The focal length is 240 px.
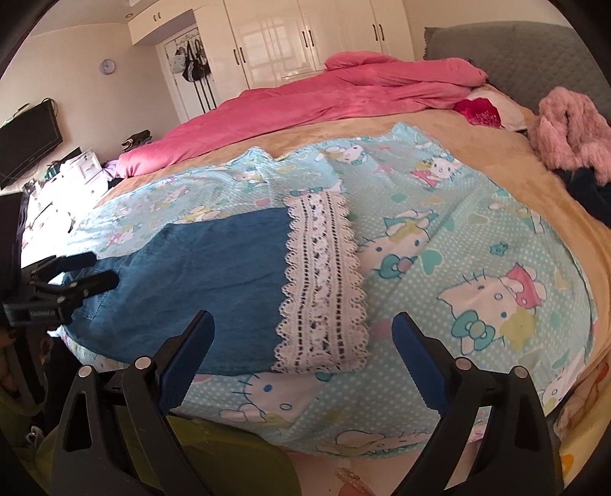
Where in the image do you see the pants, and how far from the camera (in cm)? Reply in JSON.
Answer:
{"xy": [198, 278], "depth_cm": 24.0}

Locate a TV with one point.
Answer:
[27,140]

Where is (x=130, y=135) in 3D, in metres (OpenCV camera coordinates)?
(-2.029, -1.357, 1.931)

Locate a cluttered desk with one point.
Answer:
(58, 179)

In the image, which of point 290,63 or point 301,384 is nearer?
point 301,384

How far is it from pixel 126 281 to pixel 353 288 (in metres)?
0.317

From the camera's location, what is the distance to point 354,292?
171 millimetres

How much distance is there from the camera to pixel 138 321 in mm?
216

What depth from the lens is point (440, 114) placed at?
2.216ft

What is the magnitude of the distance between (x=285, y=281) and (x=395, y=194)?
0.197 m

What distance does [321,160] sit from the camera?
16.82 inches

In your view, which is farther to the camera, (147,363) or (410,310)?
(410,310)

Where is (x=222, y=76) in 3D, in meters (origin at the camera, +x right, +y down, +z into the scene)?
(-0.958, -2.074, 2.083)

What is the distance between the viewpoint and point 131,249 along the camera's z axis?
373 millimetres

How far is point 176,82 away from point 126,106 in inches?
42.94

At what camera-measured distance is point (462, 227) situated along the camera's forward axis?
21.2 cm

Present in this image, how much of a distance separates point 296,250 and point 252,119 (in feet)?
2.414

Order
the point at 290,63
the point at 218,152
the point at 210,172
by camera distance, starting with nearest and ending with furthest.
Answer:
the point at 210,172
the point at 218,152
the point at 290,63

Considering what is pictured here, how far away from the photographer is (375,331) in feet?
0.533

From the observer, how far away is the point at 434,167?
1.136 feet

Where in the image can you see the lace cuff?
(324, 282)
